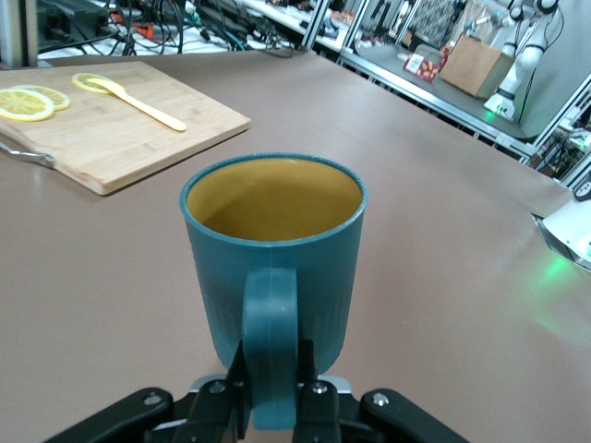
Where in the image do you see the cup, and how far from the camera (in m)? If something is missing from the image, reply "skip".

(273, 251), 0.123 m

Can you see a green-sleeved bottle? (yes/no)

No.

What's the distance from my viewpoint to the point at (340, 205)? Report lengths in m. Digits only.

0.175

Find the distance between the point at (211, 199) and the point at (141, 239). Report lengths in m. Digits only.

0.202

